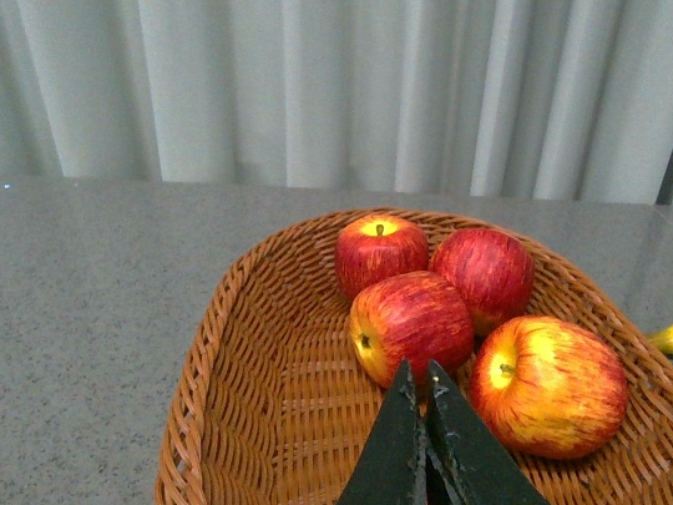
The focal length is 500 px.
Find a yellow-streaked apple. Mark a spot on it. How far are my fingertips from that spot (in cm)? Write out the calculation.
Where the fingertips would meet: at (414, 353), depth ≈ 10.2 cm
Yellow-streaked apple: at (551, 384), depth ≈ 22.4 cm
Ahead = object depth - fingertip depth = 22.4 - 10.2 = 12.2 cm
Right of the fingertips ≈ 7.5 cm
Down from the fingertips ≈ 3.7 cm
Total distance = sqrt(ahead^2 + right^2 + down^2) = sqrt(12.2^2 + 7.5^2 + 3.7^2) = 14.8 cm
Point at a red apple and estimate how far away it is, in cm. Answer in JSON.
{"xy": [413, 318], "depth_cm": 26.8}
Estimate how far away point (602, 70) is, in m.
0.59
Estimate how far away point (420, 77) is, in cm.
57.2
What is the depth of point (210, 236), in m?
0.51
